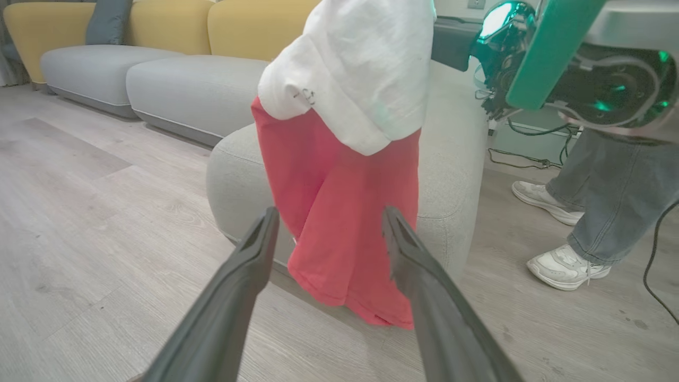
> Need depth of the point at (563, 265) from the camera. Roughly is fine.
around 27 inches
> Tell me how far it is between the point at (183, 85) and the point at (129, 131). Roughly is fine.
around 24 inches
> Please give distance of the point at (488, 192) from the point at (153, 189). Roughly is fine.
around 54 inches
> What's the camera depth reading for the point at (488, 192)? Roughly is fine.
around 44 inches
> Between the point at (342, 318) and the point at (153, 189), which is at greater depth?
the point at (153, 189)
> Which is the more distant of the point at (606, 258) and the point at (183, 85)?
the point at (183, 85)
